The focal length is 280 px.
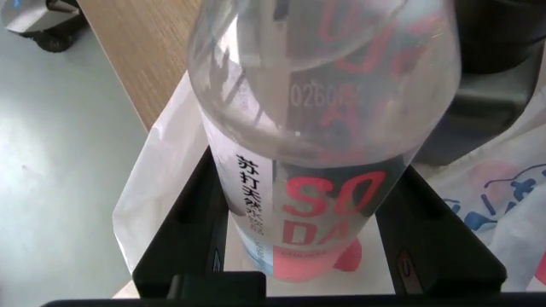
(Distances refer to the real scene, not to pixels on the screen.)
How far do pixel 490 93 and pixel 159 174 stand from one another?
0.13 metres

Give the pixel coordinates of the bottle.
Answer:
[324, 128]

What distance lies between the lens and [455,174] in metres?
0.17

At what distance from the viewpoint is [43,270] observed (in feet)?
3.87

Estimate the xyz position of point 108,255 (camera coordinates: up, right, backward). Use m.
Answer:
(-0.416, -0.656, -1.116)

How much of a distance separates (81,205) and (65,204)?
92 millimetres

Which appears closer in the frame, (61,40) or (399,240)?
(399,240)

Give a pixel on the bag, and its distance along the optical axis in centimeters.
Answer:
(162, 178), 12.6 centimeters

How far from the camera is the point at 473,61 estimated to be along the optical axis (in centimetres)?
9.1

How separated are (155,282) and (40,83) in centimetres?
187.9

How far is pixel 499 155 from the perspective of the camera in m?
0.16

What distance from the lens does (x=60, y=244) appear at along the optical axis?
1.19 m

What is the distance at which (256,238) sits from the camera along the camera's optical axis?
0.336 feet

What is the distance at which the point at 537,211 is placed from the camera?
13.1 cm

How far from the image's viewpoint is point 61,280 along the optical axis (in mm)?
1145

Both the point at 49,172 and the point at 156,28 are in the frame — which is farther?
the point at 49,172

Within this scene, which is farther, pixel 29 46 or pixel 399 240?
pixel 29 46

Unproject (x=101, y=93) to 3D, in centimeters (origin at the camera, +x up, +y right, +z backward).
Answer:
(28.4, -82.0, -133.4)

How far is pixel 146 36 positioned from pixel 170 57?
43 millimetres
